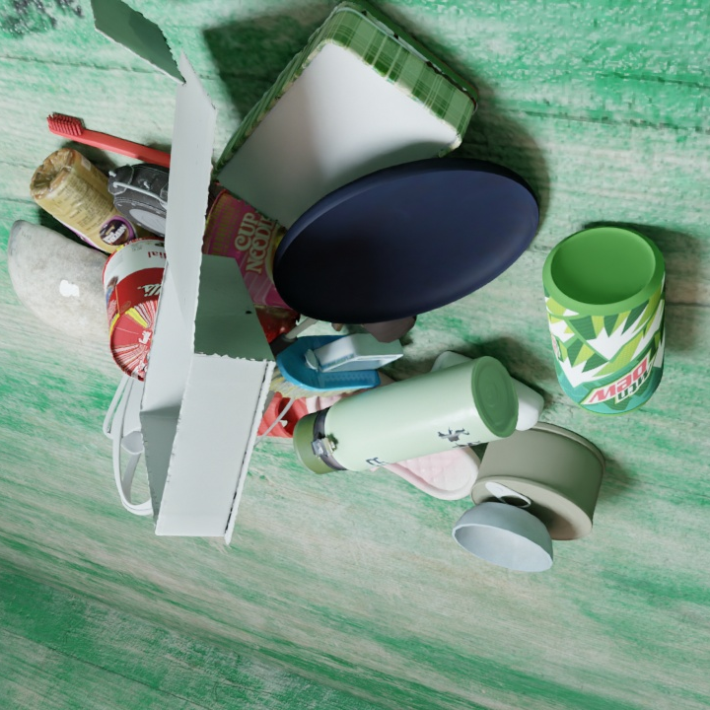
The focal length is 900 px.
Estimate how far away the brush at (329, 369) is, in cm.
85.1
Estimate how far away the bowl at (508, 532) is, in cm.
94.5
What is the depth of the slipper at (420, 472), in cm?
98.4
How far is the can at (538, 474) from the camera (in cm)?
95.2
